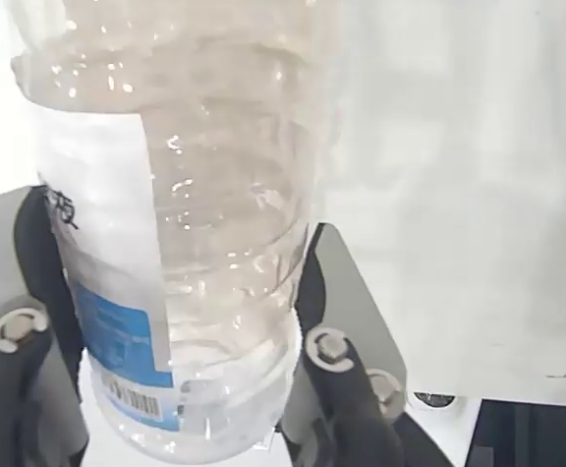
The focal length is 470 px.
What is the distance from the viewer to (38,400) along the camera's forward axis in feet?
0.25

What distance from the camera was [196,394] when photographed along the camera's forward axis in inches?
4.47

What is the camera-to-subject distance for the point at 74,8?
0.07 metres

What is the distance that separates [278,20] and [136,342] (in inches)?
2.82

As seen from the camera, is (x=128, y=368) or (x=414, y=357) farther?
(x=414, y=357)

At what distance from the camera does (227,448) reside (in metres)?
0.13

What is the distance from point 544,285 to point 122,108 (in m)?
0.15

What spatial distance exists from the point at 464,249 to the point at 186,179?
0.11m

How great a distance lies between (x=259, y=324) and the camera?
0.11m

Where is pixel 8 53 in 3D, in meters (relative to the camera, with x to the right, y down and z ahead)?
(-0.082, -0.055, 0.127)

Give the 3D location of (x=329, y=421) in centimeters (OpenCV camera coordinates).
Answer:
(0.7, 3.0, 7.9)

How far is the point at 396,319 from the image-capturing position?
0.608 feet

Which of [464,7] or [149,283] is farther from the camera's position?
[464,7]

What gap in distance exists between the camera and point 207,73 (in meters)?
0.07

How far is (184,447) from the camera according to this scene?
0.414ft

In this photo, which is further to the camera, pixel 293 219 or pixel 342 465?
pixel 293 219

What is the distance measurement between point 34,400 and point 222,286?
0.04m

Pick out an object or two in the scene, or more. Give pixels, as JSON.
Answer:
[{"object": "clear plastic bottle", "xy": [174, 103]}]
